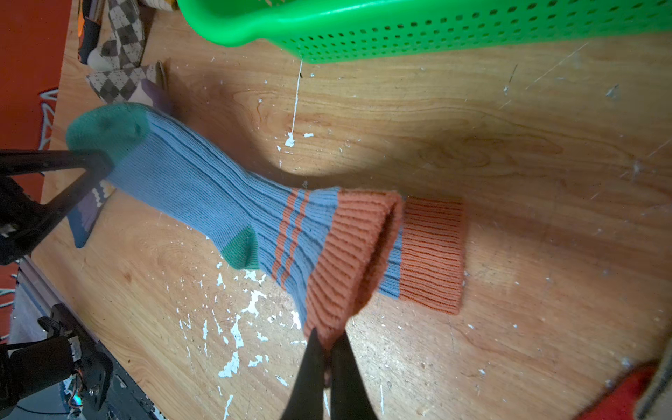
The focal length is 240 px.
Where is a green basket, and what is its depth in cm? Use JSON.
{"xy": [465, 28], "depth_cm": 13.6}
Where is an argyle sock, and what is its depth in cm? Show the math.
Location: (423, 279)
Opposite edges: (417, 303), (447, 201)
Apparent span = sqrt((447 - 417)^2 + (303 - 201)^2) = 106 px
Physical span ≈ 7.4 cm
Depth = focal length * physical span / apparent span = 240 * 7.4 / 106 = 16.8 cm
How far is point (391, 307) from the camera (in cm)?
18.4
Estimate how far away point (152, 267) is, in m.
0.315
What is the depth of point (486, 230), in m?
0.160
